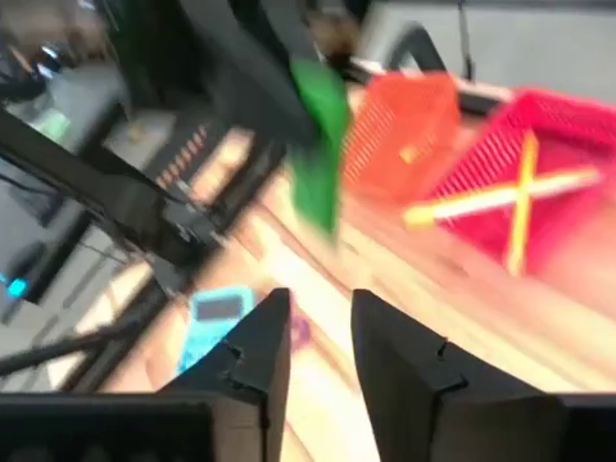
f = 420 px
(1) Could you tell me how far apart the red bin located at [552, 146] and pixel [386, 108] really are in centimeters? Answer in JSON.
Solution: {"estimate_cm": 20.0}
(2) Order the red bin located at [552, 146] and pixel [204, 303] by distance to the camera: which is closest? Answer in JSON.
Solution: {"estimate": "red bin located at [552, 146]"}
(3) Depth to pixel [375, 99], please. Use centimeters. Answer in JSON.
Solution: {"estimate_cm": 52.3}
